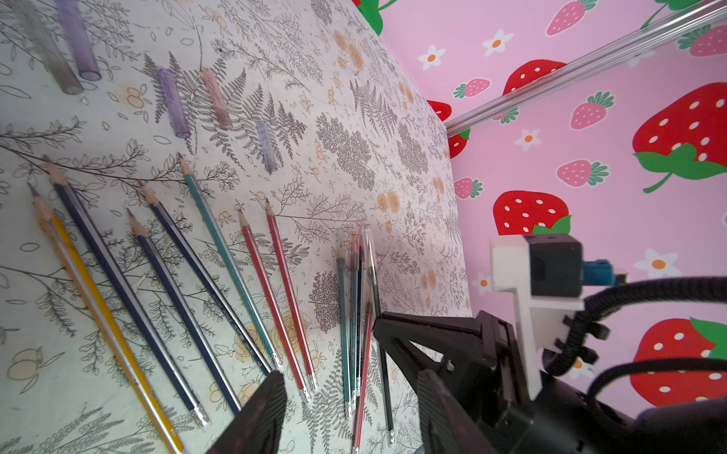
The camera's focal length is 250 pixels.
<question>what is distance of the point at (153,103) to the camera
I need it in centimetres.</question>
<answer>~18.4 centimetres</answer>
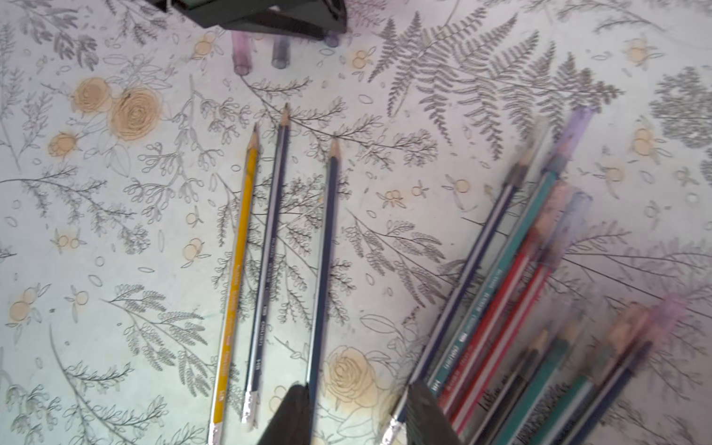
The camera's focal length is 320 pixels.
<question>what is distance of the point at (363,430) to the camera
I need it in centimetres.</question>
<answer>~16.8 centimetres</answer>
